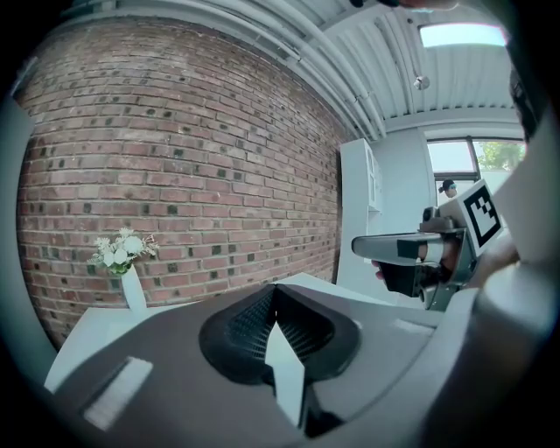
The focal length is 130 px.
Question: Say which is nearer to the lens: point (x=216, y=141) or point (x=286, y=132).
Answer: point (x=216, y=141)

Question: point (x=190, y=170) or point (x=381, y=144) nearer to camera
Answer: point (x=190, y=170)

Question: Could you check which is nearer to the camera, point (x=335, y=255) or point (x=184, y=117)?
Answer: point (x=184, y=117)

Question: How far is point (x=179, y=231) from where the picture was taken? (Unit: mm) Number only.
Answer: 457

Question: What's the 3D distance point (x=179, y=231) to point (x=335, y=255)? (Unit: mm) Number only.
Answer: 1344

